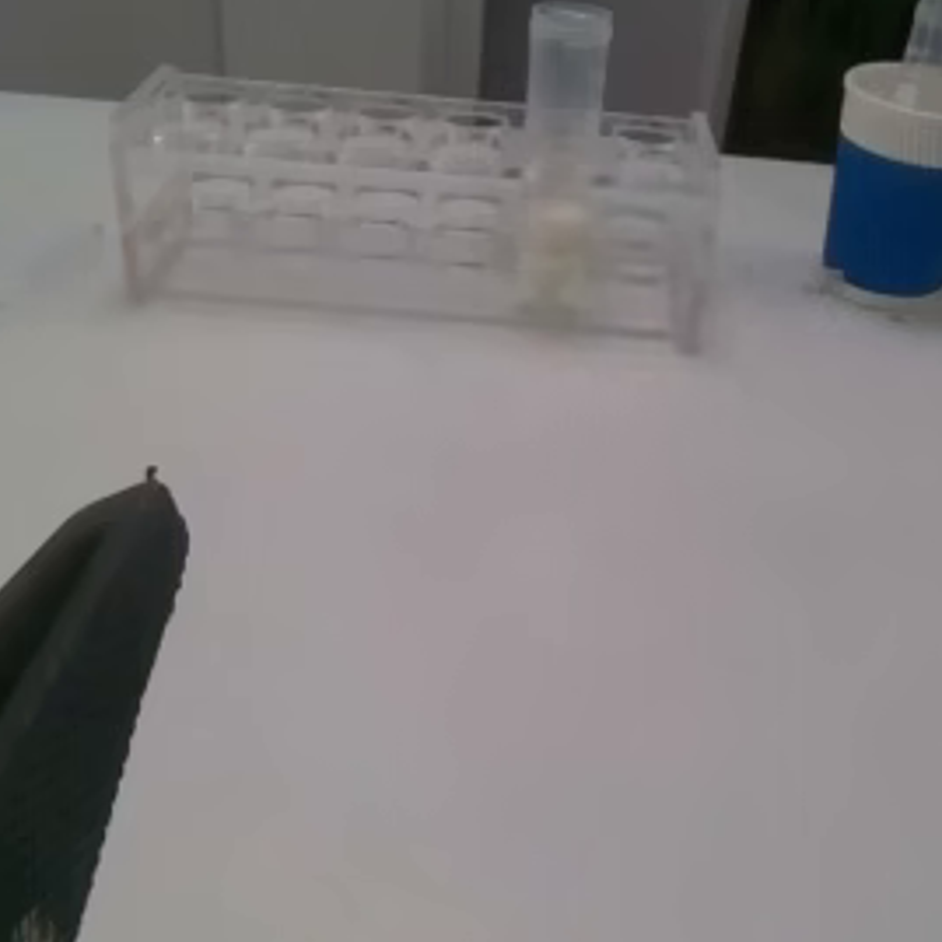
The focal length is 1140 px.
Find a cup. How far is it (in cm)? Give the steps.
Pixel: (929, 117)
Edge pixels: (910, 297), (940, 68)
Span in the image = sqrt((940 - 910)^2 + (297 - 68)^2) = 231 px
Real span: about 9.8 cm
Depth = focal length * real span / span in the image = 1140 * 9.8 / 231 = 48.4 cm
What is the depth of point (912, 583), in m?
0.37
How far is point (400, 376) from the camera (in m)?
0.44
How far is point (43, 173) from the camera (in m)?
0.56
